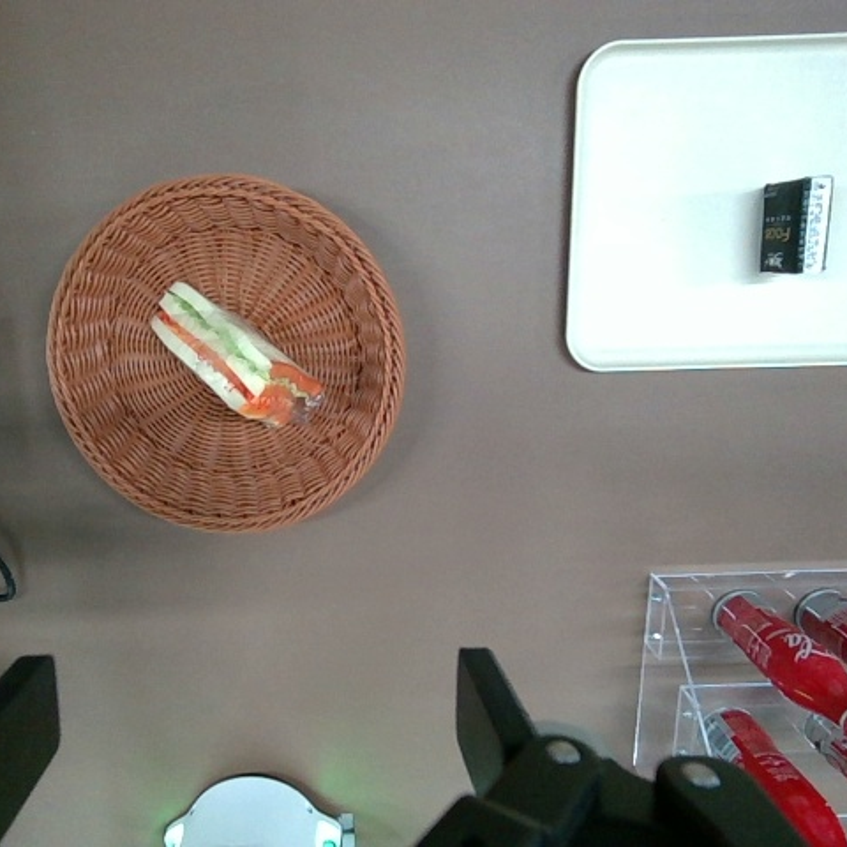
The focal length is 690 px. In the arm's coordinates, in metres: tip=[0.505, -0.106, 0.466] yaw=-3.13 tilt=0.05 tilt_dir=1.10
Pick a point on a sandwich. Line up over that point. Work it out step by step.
Sandwich: at (233, 357)
Spot straight below the gripper: (346, 386)
Offset right in the image ≈ -0.080 m
Offset up in the image ≈ 0.036 m
Image right, in the arm's axes = (cos(yaw), sin(yaw)) = (cos(-3.13), sin(-3.13)) = (-1.000, -0.012)
Image up, in the arm's axes = (-sin(yaw), cos(yaw)) = (0.012, -1.000)
Move = offset right × image right + offset up × image up = -0.080 × (-1.000, -0.012) + 0.036 × (0.012, -1.000) = (0.080, -0.035) m
New position = tip + move = (0.505, -0.106) + (0.080, -0.035) = (0.585, -0.141) m
Distance to move = √(0.080² + (-0.035)²) = 0.087 m
Lined up before the move (within 0.02 m)? 0.087 ≥ 0.02, so no
